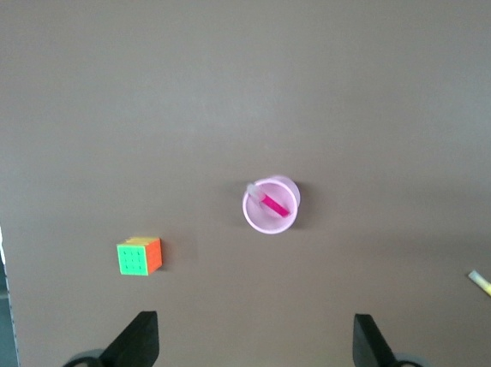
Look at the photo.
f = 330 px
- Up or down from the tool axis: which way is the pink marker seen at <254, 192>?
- Up.
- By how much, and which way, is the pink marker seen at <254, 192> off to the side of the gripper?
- 2.9 centimetres to the left.
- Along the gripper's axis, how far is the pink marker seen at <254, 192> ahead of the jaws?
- 41.3 centimetres forward.
